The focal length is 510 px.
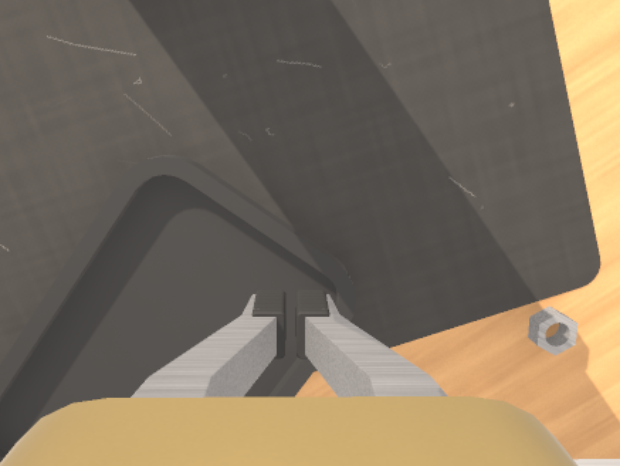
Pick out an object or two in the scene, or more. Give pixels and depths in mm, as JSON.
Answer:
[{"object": "nut", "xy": [558, 338], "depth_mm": 216}]

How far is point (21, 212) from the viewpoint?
0.196 m

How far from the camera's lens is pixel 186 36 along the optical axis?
0.608 ft

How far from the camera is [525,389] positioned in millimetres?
225

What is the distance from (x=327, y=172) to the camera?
0.199 meters

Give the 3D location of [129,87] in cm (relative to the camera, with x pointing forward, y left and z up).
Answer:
(18.8, 6.7, 5.4)

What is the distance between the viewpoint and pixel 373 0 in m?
0.186

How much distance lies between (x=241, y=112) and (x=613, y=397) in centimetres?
20.1

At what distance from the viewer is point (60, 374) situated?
208mm

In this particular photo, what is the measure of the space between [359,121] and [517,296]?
98mm

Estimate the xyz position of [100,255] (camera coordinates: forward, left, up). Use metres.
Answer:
(0.198, 0.081, -0.008)

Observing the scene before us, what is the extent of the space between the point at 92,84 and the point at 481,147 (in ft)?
0.488

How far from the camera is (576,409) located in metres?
0.229

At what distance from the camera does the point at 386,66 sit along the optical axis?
0.192 metres
